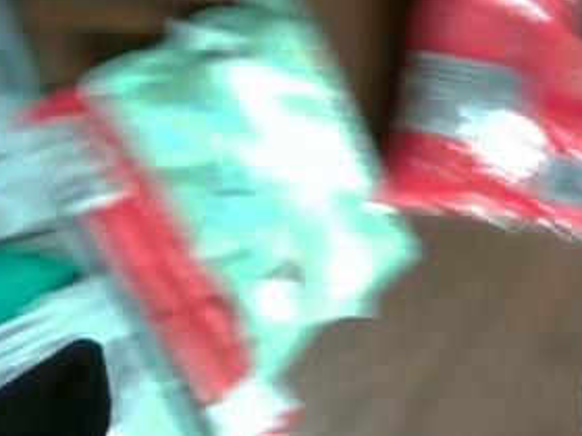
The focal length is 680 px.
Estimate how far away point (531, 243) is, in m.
0.34
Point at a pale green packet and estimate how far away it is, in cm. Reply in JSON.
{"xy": [225, 102], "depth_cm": 23.9}
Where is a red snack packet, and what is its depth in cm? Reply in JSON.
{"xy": [520, 142], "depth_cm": 29.5}
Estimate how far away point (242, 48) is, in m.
0.24
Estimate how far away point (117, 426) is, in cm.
22.8
